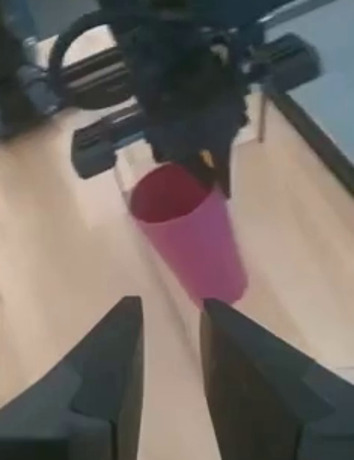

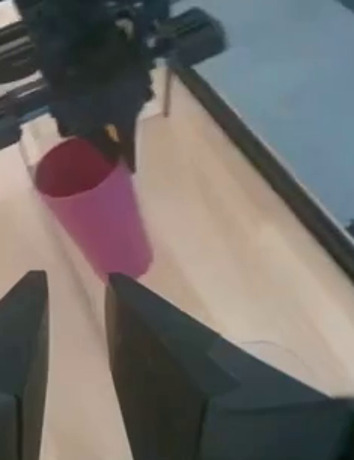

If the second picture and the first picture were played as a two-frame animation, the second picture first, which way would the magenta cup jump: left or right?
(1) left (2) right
(2) right
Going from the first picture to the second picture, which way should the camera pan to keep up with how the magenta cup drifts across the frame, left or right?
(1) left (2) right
(1) left
